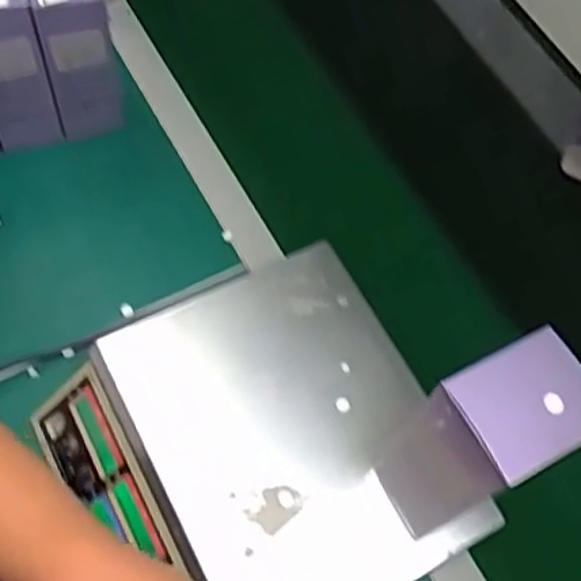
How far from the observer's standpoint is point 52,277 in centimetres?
76.0

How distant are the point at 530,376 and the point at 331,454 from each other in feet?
0.703

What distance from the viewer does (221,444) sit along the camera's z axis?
601 millimetres

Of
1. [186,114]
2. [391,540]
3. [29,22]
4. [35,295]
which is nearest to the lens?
[391,540]

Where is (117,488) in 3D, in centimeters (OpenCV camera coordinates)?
(-14.0, 15.9, 62.1)

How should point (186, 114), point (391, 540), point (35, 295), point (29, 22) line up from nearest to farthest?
point (391, 540)
point (29, 22)
point (35, 295)
point (186, 114)

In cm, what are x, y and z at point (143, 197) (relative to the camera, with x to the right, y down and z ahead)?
(-15.2, -9.6, 78.9)

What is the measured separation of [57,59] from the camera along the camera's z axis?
0.697 m

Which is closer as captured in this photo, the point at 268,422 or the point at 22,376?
the point at 268,422

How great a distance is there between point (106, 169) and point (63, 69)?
118mm

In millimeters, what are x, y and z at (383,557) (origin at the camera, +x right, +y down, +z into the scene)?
(69, 198, 573)

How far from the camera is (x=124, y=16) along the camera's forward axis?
89.2cm

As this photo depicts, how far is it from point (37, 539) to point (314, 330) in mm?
301

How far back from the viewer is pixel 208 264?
780mm

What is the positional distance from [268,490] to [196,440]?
6.9cm

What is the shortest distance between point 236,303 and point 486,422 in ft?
0.907

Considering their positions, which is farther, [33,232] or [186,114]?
[186,114]

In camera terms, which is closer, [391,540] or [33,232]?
[391,540]

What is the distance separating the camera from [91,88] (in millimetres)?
742

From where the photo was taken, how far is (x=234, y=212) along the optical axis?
3.441 feet

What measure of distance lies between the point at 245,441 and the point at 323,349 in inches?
3.99

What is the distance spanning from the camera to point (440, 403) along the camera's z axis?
573 mm

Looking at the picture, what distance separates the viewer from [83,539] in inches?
16.42
